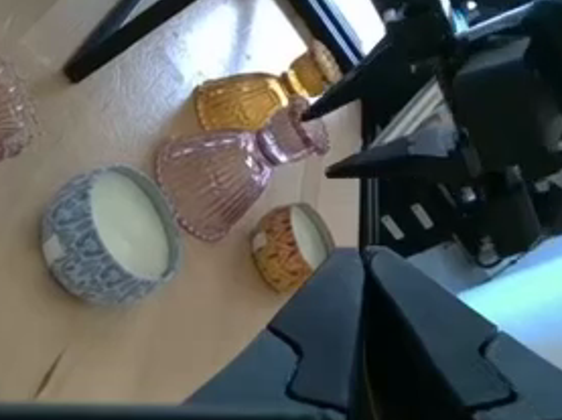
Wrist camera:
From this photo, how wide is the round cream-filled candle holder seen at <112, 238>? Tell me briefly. Around 6.5 cm across.
